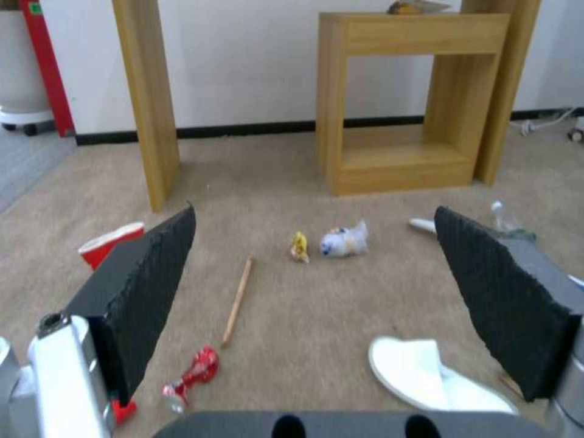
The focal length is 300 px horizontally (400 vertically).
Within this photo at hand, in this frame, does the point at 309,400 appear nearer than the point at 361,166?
Yes

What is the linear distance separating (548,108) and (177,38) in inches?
89.32

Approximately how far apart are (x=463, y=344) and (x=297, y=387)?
38.8 cm

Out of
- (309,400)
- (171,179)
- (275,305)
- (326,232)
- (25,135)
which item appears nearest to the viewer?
(309,400)

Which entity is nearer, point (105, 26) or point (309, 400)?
point (309, 400)

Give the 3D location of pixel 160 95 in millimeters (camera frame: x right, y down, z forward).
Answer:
(-524, -371, 1157)

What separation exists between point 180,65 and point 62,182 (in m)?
0.678

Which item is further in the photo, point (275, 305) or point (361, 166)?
point (361, 166)

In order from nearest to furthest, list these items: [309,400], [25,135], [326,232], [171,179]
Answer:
[309,400] < [326,232] < [171,179] < [25,135]

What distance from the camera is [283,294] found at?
77.5 centimetres

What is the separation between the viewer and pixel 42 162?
1416 millimetres

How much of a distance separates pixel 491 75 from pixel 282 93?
0.972m

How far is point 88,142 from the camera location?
1.553m

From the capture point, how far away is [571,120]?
6.039ft

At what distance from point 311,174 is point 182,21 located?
86.4 centimetres

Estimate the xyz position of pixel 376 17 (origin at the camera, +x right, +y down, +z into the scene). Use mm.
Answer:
(269, -483, 927)

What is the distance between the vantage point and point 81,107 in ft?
4.881

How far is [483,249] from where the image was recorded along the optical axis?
0.094 metres

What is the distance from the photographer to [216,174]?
129.3cm

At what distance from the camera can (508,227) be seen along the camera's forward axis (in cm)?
95.5

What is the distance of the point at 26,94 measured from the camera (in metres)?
1.613

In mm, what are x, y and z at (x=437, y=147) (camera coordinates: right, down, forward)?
(630, -232, 1256)

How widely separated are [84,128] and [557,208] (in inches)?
85.11
